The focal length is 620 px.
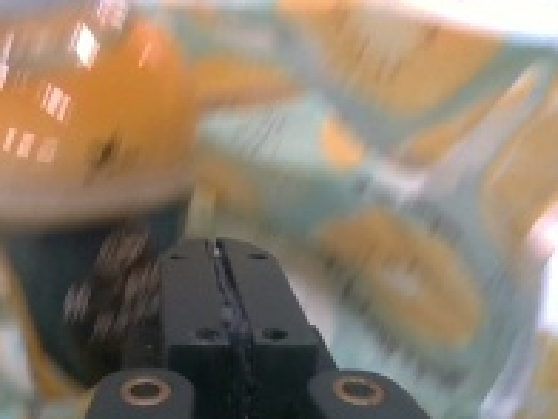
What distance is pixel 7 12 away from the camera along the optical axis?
0.350 ft

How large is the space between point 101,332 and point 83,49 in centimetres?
6.9

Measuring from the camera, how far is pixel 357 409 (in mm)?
69

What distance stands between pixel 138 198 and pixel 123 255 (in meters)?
0.019

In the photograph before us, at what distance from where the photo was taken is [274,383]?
79mm

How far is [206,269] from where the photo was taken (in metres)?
0.104

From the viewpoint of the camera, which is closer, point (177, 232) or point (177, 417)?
point (177, 417)

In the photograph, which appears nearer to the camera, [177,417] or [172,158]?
[177,417]

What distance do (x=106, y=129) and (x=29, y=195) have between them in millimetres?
20

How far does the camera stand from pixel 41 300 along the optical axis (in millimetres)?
140

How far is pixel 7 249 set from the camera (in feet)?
0.425

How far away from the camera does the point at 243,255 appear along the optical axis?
0.376 ft

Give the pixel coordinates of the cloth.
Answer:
(414, 129)

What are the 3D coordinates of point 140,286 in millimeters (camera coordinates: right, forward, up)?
(-31, 137, -17)

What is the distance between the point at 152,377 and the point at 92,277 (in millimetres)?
61

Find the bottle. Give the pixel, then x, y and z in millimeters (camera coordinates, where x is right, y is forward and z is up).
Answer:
(55,98), at (-41, 111, 21)

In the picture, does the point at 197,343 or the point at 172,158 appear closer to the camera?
the point at 197,343

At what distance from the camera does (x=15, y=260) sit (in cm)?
13.2

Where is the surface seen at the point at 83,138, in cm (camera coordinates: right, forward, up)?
(-3.7, 11.3, 1.4)
